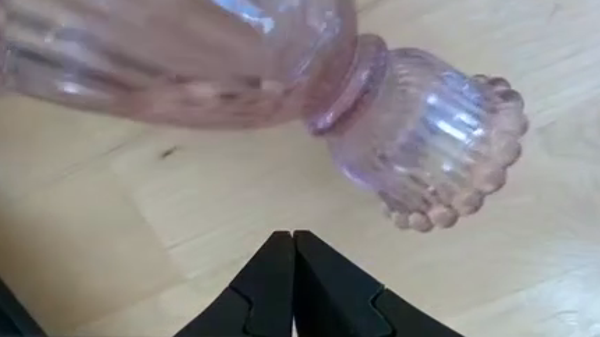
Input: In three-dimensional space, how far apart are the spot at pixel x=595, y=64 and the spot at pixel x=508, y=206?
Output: 41 millimeters
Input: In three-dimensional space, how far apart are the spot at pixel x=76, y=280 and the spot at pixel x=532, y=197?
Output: 139 millimeters
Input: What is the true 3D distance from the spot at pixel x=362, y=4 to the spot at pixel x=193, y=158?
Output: 59 millimeters
